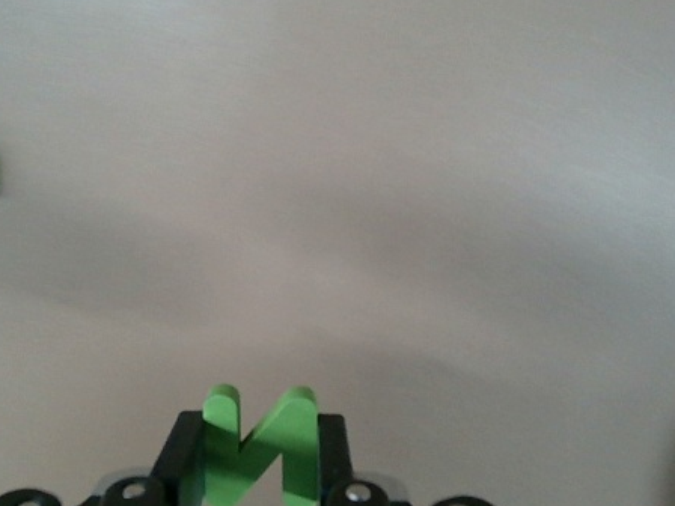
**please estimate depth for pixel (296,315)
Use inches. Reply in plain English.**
In camera coordinates, pixel (296,315) has a depth of 10.1 inches.

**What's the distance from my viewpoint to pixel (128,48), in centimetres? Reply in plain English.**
From the lens, pixel (128,48) is about 22.4 centimetres away.

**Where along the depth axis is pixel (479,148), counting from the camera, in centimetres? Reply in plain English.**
In this image, the depth of pixel (479,148) is roughly 24.2 centimetres.

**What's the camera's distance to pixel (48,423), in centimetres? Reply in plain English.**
Measured from the camera, pixel (48,423) is 26.3 centimetres away.

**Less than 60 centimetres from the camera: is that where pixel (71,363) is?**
Yes

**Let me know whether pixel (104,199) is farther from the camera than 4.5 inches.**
Yes

